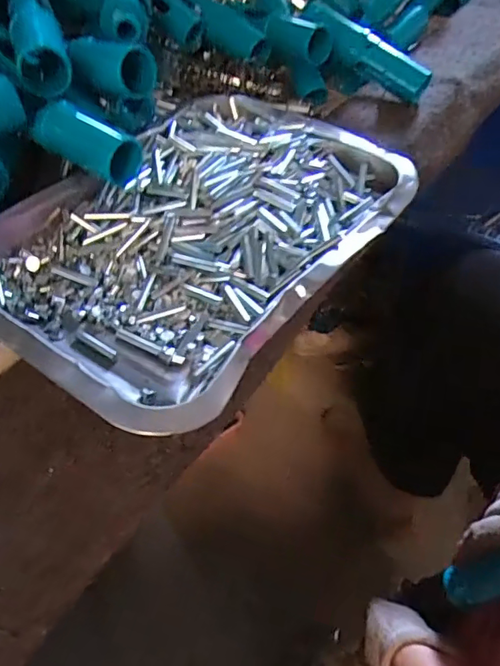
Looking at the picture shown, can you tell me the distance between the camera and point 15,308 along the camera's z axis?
0.279 meters

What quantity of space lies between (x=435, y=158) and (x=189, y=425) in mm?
339

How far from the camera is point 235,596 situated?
77.3 cm

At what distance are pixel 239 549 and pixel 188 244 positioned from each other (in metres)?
0.632

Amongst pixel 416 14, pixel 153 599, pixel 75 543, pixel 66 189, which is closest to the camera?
pixel 75 543

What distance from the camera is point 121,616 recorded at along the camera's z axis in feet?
2.438

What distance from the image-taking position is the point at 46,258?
0.302m

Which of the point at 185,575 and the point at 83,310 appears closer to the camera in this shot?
the point at 83,310

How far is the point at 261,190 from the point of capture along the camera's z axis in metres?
0.316

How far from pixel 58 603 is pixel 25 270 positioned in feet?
0.567

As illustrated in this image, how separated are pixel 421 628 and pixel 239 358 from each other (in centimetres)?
29.8

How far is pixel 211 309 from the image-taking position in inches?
10.98

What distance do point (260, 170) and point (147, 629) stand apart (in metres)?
0.683

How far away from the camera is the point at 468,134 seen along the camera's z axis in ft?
1.523

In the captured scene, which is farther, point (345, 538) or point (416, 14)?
point (345, 538)

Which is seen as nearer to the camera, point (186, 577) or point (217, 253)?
point (217, 253)

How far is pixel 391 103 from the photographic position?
44.3 centimetres

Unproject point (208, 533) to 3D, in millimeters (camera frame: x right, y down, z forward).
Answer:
(-64, 310, 808)

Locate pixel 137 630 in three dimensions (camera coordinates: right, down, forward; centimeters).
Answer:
(-15.9, 42.1, 73.9)

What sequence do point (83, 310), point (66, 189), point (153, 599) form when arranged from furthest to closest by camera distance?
point (153, 599) → point (66, 189) → point (83, 310)

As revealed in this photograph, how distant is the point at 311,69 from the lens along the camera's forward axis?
44.6 centimetres

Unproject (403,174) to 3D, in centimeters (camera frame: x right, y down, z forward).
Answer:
(9.8, -10.1, 33.3)

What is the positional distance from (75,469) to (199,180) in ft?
0.588
